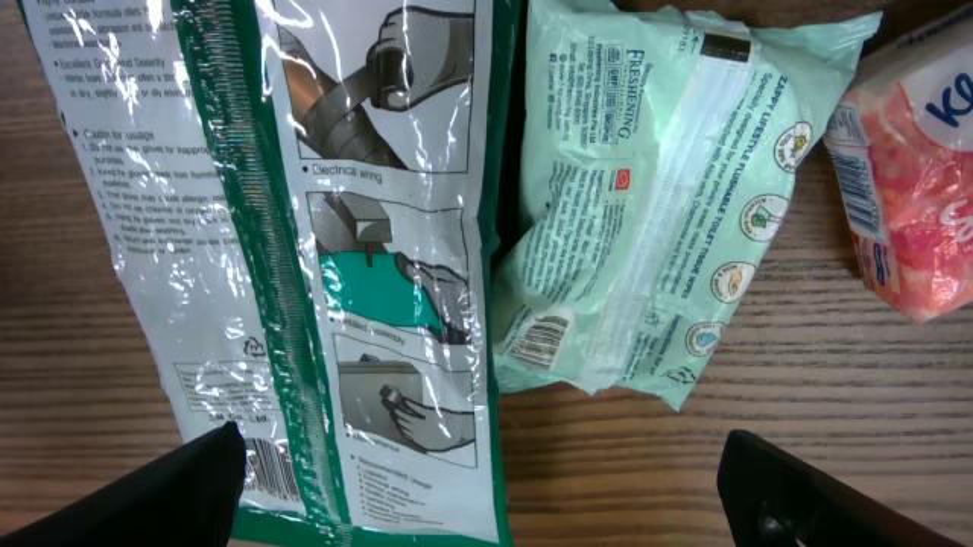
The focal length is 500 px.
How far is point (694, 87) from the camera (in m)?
0.112
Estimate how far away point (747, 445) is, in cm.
8.6
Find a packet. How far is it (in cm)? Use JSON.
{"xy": [900, 128], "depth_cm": 11.8}
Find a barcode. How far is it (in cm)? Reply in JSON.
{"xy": [538, 342], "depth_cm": 14.8}
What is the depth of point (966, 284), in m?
0.132
